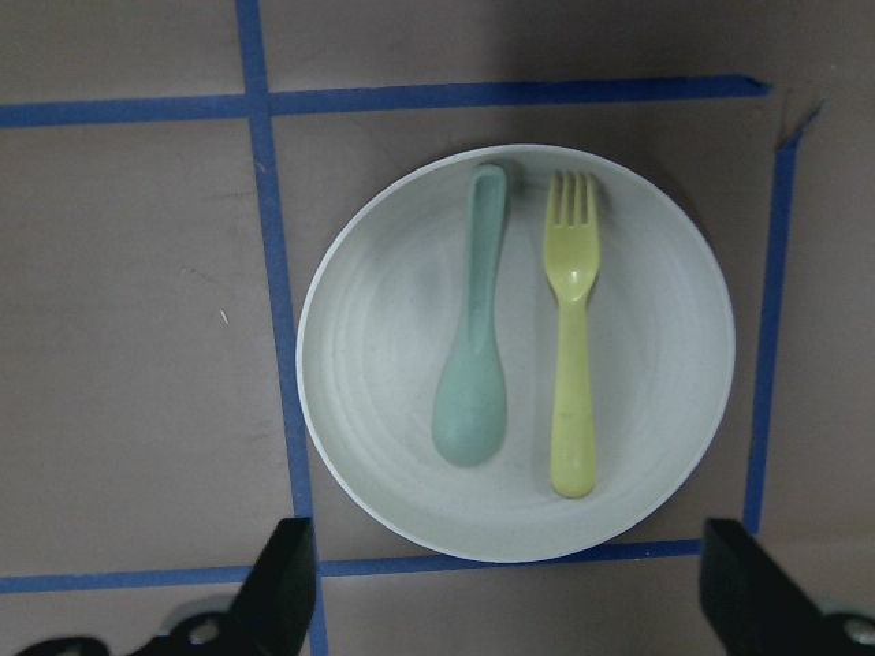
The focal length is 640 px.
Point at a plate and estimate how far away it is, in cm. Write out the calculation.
Location: (384, 294)
Opposite edges: (297, 353), (733, 353)
Span in the image = 733 − 297 = 436 px
Actual span ≈ 20.4 cm
Depth = focal length × actual span / span in the image = 640 × 20.4 / 436 = 29.9 cm
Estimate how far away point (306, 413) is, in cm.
29.6
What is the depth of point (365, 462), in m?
0.328
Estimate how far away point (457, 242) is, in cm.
29.8
